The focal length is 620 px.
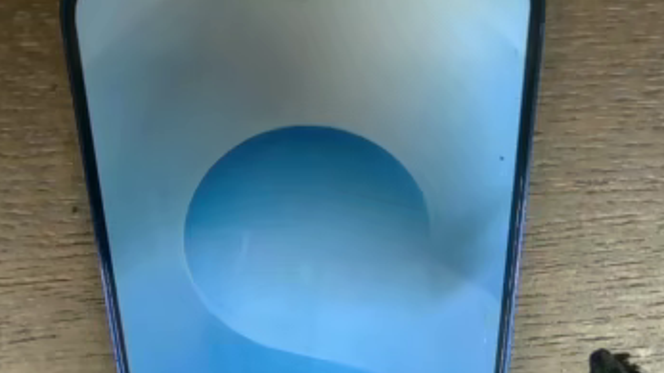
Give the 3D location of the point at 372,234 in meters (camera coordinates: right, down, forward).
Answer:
(0.007, 0.008, 0.111)

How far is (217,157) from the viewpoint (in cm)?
10.5

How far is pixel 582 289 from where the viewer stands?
5.08 inches

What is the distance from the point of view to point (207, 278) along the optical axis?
11.3 cm

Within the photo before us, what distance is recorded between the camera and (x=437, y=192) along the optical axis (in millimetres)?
108

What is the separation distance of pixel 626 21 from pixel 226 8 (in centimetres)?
6.9

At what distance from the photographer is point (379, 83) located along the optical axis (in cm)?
10.1

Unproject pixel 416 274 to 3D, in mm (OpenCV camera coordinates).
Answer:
(15, 16, 114)

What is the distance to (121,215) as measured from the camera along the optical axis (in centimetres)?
10.9

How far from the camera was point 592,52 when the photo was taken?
0.111 meters

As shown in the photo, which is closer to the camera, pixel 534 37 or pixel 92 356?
pixel 534 37

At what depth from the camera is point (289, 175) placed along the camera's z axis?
10.6cm

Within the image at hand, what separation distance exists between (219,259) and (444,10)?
2.27 inches

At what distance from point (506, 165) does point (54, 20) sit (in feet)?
0.268

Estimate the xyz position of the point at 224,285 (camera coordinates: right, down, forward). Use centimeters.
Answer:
(-2.0, 1.8, 11.4)

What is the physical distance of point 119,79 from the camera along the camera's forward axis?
99 mm

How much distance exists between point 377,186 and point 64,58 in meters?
0.060

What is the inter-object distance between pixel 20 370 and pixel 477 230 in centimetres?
9.9

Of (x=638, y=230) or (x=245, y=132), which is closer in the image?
(x=245, y=132)

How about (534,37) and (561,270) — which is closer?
(534,37)

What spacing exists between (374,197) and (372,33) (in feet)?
0.092
